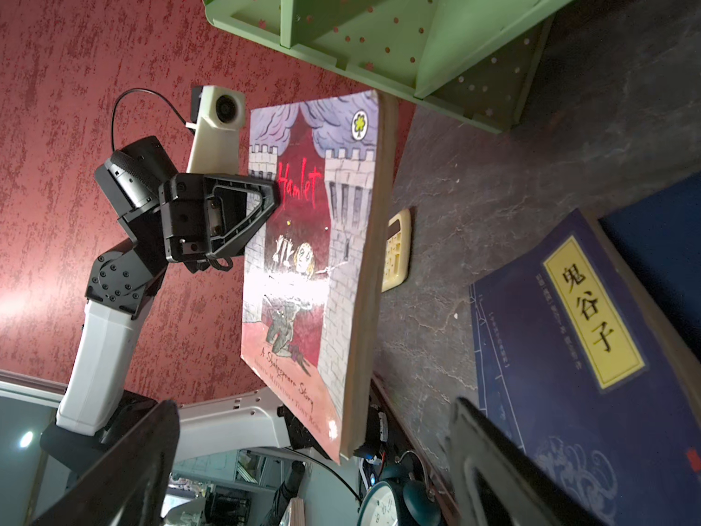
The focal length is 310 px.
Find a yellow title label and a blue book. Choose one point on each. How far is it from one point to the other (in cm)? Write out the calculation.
Yellow title label: pixel (612, 353), depth ≈ 17.8 cm
Blue book: pixel (671, 254), depth ≈ 17.9 cm
Offset across the image ≈ 6.3 cm
Depth offset = 17.9 − 17.8 = 0.1 cm
Straight-line distance = √(offset across the image² + depth offset²) = √(6.3² + 0.1²) = 6.3 cm
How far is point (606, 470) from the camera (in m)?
0.170
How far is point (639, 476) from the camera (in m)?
0.152
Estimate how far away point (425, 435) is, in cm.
36.6
